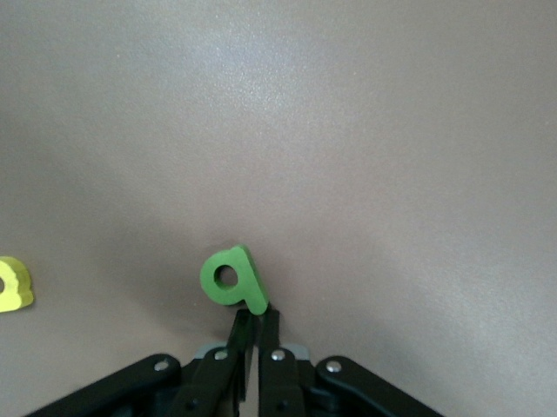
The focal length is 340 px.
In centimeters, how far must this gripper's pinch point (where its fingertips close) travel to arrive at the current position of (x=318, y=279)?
4.0

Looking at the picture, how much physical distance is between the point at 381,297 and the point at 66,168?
0.159 metres

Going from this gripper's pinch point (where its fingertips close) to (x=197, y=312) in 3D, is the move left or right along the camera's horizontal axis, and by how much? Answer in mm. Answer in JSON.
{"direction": "left", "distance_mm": 29}

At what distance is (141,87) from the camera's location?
0.152m

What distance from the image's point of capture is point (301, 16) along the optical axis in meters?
0.150

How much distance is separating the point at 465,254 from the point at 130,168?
0.161m

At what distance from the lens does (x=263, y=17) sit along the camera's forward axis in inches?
5.90

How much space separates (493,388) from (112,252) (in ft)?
0.633

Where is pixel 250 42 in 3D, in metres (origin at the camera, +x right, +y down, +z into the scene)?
(-0.014, -0.076, 0.151)

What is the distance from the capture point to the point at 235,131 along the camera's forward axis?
0.153 m

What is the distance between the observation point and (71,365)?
161 mm

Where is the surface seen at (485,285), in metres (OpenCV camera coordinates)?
(0.096, 0.036, 0.157)

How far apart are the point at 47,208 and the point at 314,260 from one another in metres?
0.127

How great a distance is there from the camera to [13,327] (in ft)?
0.524

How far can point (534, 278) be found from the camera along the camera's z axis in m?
0.157

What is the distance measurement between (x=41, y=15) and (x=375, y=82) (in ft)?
0.503

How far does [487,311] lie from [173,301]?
0.149 metres

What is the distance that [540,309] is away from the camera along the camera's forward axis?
6.21 inches

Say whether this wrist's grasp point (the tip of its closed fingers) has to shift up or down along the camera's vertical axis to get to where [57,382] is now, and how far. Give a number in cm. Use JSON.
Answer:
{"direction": "down", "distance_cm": 2.4}

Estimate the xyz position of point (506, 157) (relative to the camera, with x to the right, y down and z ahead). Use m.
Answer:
(0.104, -0.024, 0.153)

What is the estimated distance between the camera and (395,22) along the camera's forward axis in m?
0.150

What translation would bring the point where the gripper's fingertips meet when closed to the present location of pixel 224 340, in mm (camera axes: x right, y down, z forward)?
(-16, 2, -4)
